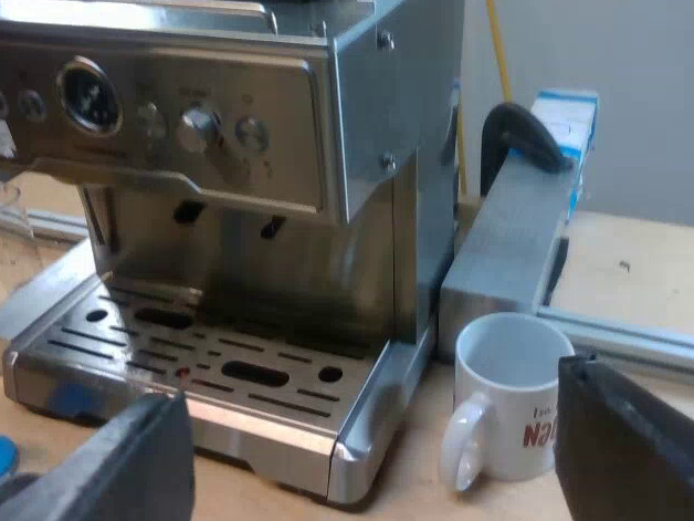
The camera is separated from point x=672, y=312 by 63 cm.
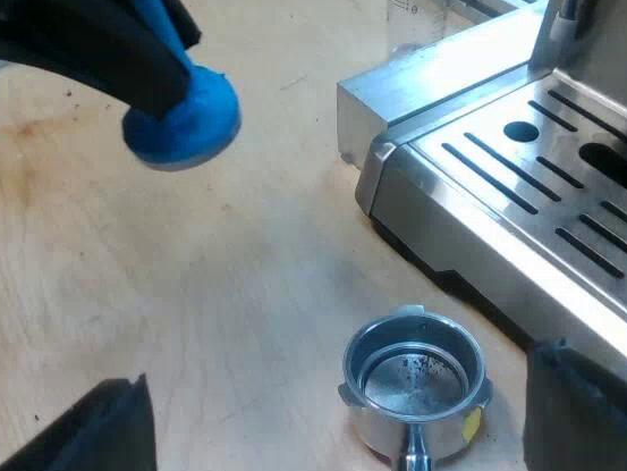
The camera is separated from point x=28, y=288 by 39 cm.
